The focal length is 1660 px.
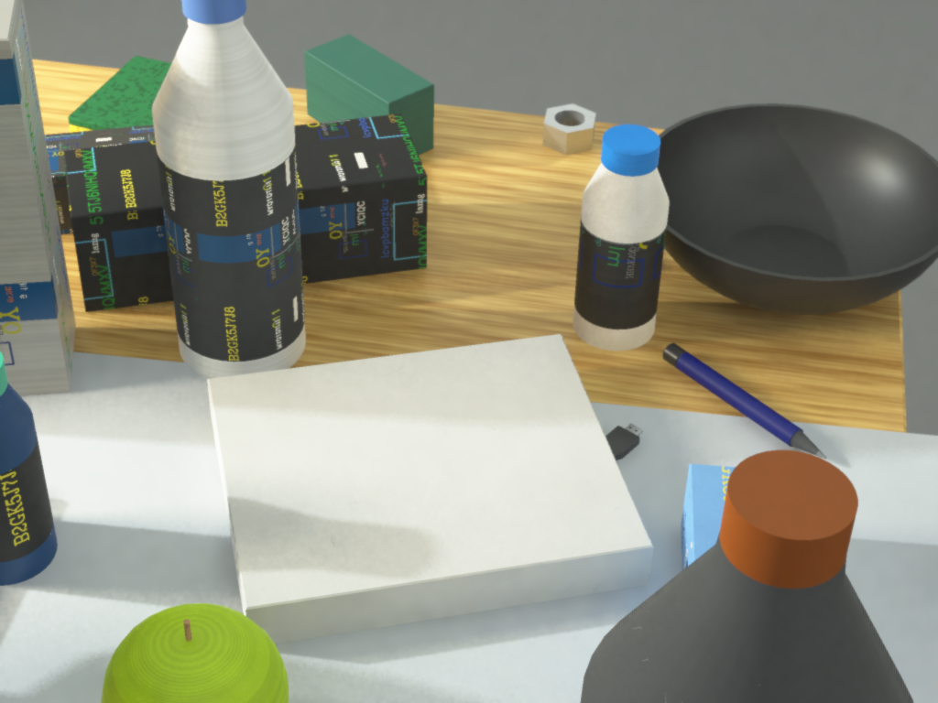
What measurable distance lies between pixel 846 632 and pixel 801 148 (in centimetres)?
66.7

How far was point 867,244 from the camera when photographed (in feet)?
3.24

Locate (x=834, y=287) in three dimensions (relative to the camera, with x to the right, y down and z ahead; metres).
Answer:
(0.194, -0.034, 0.882)

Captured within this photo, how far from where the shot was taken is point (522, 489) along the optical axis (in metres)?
0.79

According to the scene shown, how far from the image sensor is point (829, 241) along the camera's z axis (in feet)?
3.27

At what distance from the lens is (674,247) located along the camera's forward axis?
0.92m

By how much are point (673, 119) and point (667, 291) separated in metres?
1.83

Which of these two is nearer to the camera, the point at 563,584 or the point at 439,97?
the point at 563,584

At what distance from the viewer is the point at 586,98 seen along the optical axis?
278.7 cm

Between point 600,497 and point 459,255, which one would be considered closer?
point 600,497

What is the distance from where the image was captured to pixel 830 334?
0.93 meters

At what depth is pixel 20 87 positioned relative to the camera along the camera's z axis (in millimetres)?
772

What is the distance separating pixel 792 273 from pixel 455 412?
252mm

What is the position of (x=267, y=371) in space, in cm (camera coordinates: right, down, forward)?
(-10.8, 1.1, 88.9)

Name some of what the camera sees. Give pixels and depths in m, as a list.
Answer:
- plug (624, 440): 0.852 m
- bowl (798, 207): 1.018 m

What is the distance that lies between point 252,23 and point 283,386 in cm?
222.6

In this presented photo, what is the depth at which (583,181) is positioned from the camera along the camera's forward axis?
1.05 metres

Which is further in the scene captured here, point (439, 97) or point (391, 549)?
point (439, 97)
